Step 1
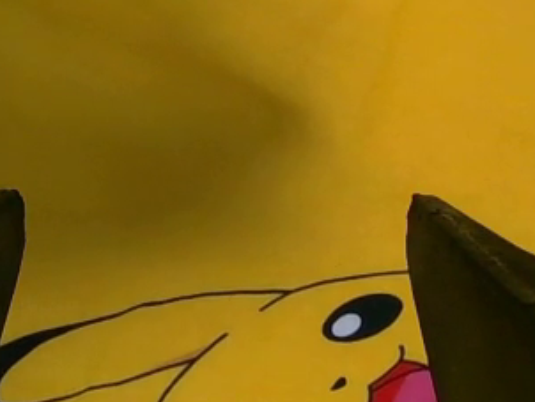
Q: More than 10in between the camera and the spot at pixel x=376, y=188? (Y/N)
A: N
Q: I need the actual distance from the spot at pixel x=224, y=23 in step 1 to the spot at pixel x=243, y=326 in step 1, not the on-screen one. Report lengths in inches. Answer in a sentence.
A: The distance separating the spot at pixel x=224, y=23 in step 1 and the spot at pixel x=243, y=326 in step 1 is roughly 4.2in.
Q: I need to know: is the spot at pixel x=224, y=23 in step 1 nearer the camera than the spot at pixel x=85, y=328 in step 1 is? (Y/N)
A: Y
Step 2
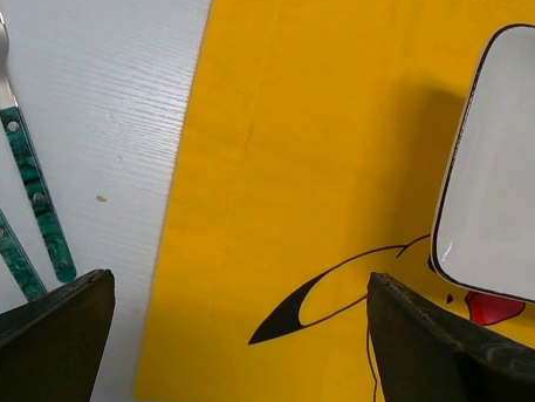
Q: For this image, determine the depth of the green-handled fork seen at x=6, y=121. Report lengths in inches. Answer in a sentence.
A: Seen from the camera, the green-handled fork seen at x=6, y=121 lies at a depth of 11.3in.
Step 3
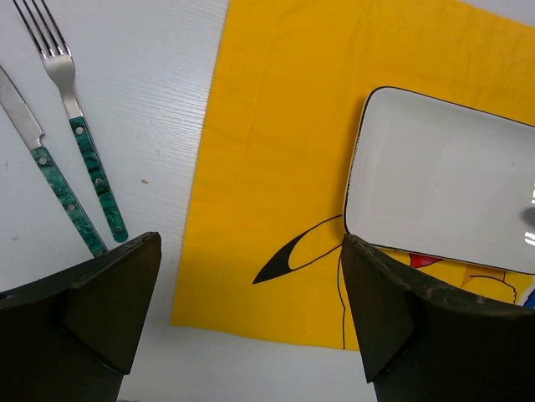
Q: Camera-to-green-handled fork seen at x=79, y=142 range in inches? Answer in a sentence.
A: The z-distance from the camera to the green-handled fork seen at x=79, y=142 is 11.2in.
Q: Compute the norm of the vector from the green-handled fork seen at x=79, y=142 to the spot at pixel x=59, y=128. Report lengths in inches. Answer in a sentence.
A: Measured in 3D, the distance from the green-handled fork seen at x=79, y=142 to the spot at pixel x=59, y=128 is 0.9in.
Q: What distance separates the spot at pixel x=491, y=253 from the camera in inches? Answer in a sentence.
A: The spot at pixel x=491, y=253 has a depth from the camera of 13.9in.
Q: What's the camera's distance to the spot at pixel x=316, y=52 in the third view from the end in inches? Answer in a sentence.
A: The camera's distance to the spot at pixel x=316, y=52 in the third view from the end comes out to 7.0in.
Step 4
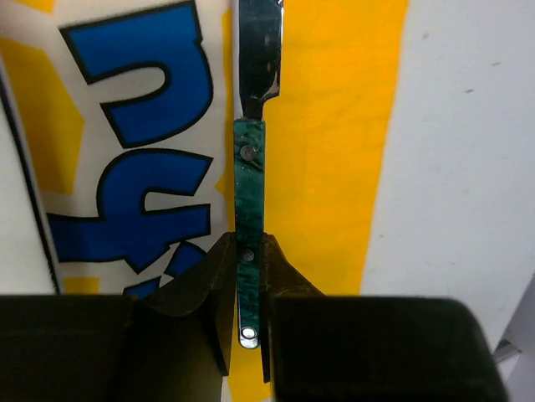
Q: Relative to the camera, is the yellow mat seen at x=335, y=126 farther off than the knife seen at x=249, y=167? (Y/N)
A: Y
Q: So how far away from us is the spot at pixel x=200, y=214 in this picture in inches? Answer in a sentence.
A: From where the picture was taken, the spot at pixel x=200, y=214 is about 5.7in away.
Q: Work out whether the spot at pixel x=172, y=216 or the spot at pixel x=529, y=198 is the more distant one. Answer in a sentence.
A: Comparing the spot at pixel x=529, y=198 and the spot at pixel x=172, y=216, the more distant object is the spot at pixel x=529, y=198.
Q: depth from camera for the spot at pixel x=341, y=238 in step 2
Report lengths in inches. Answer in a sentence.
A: Seen from the camera, the spot at pixel x=341, y=238 in step 2 lies at a depth of 13.2in.
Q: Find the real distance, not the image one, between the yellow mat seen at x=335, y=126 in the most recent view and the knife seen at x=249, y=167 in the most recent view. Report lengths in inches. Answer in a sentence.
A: The vector from the yellow mat seen at x=335, y=126 in the most recent view to the knife seen at x=249, y=167 in the most recent view has a length of 2.1in.
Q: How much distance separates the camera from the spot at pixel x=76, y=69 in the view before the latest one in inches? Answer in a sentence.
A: The depth of the spot at pixel x=76, y=69 in the view before the latest one is 11.3in.
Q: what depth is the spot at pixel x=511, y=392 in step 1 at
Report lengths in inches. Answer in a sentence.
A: The z-distance from the camera to the spot at pixel x=511, y=392 in step 1 is 3.8in.
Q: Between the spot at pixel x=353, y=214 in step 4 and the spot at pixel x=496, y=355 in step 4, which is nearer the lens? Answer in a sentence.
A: Of the spot at pixel x=496, y=355 in step 4 and the spot at pixel x=353, y=214 in step 4, nearest the camera position is the spot at pixel x=353, y=214 in step 4.
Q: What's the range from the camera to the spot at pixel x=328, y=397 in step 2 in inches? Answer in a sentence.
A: The depth at the spot at pixel x=328, y=397 in step 2 is 13.0in.
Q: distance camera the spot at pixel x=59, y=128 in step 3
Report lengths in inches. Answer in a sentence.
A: The spot at pixel x=59, y=128 in step 3 has a depth from the camera of 11.3in.
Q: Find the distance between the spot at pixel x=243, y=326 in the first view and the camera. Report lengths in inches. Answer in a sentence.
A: The camera's distance to the spot at pixel x=243, y=326 in the first view comes out to 9.1in.
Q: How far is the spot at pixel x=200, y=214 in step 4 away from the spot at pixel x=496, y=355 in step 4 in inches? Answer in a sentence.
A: As the crow flies, the spot at pixel x=200, y=214 in step 4 to the spot at pixel x=496, y=355 in step 4 is 18.0in.
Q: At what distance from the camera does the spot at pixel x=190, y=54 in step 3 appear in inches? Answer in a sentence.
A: The spot at pixel x=190, y=54 in step 3 is at a depth of 12.0in.
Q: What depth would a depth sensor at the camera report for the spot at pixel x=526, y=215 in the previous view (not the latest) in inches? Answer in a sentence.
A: The z-distance from the camera to the spot at pixel x=526, y=215 in the previous view (not the latest) is 14.2in.
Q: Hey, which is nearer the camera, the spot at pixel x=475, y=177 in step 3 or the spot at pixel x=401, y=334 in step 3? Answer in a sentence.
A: Between the spot at pixel x=475, y=177 in step 3 and the spot at pixel x=401, y=334 in step 3, the one closer to the camera is the spot at pixel x=401, y=334 in step 3.
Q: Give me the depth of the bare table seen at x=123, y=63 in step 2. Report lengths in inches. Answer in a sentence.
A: The camera sees the bare table seen at x=123, y=63 in step 2 at a depth of 12.1in.
